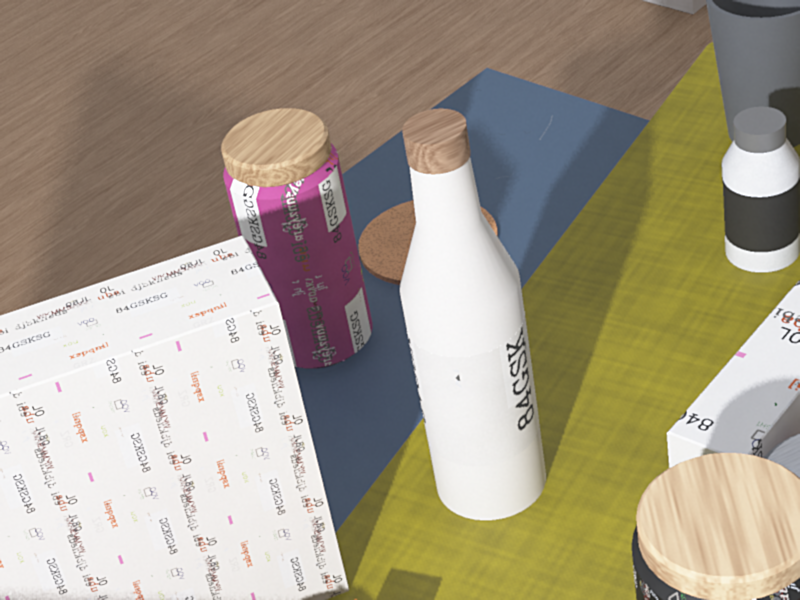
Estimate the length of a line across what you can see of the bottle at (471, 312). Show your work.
Real size ≈ 5.8 cm
Edge pixels: (406, 323), (522, 304)
Size in the image = √((522 − 406)² + (323 − 304)²) = 118 px
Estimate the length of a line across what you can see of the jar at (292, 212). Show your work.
Real size ≈ 15.7 cm
Edge pixels: (267, 111), (330, 365)
Size in the image = √((330 − 267)² + (365 − 111)²) = 262 px
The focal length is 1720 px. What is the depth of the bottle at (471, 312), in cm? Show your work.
Distance = focal length × real size / size in the image = 1720 × 5.8 / 118 = 84.5 cm
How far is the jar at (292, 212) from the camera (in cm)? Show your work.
Distance = focal length × real size / size in the image = 1720 × 15.7 / 262 = 103.1 cm
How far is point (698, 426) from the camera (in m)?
0.891
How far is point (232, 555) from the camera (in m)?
0.852
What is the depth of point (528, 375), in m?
0.882
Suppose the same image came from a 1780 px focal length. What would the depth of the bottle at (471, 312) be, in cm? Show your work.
Distance = focal length × real size / size in the image = 1780 × 5.8 / 118 = 87.5 cm
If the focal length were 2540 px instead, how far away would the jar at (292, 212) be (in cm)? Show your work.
Distance = focal length × real size / size in the image = 2540 × 15.7 / 262 = 152.2 cm
